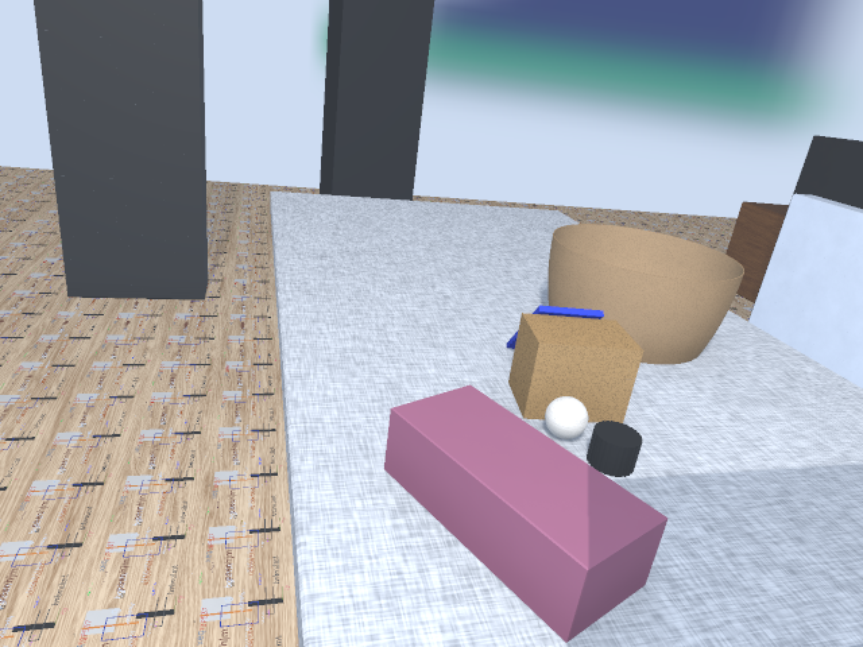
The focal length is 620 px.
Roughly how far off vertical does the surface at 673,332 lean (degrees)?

11

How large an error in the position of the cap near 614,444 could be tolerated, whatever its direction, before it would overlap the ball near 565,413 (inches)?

0.3

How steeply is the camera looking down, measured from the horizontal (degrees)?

23

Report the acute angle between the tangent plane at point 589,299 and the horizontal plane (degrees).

82

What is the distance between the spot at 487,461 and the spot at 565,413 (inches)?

4.8

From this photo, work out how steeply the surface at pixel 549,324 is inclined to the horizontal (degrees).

0

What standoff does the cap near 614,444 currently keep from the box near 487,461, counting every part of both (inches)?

2.5

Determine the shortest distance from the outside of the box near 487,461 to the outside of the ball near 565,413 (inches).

2.3

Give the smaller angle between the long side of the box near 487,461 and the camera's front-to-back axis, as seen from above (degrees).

42

